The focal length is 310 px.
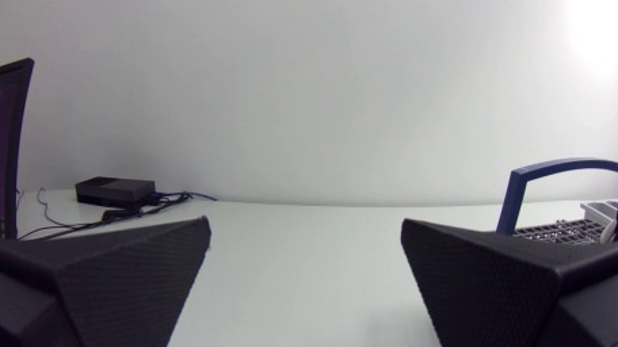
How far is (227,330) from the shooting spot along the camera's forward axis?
0.330 meters

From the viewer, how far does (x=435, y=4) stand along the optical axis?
66.4 centimetres

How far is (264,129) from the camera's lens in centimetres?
78.5

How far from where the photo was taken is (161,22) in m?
0.737

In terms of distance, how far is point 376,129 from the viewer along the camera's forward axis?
759 millimetres

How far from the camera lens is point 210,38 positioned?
2.422ft

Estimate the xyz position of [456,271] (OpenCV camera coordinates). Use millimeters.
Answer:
(38, 26, 71)

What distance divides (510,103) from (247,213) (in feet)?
2.512

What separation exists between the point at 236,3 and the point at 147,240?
0.804 m

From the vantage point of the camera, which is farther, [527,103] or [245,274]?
[527,103]

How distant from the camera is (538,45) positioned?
651mm

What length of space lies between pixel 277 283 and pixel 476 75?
69.6 centimetres

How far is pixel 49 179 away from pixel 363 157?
1191mm

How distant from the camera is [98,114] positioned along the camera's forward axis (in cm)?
82.3

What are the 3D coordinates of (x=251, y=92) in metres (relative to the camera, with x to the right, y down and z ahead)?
(-0.149, -0.207, 0.765)

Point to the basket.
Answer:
(567, 227)

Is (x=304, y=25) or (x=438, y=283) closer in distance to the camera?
(x=438, y=283)

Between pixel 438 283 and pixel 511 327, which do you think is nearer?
pixel 511 327
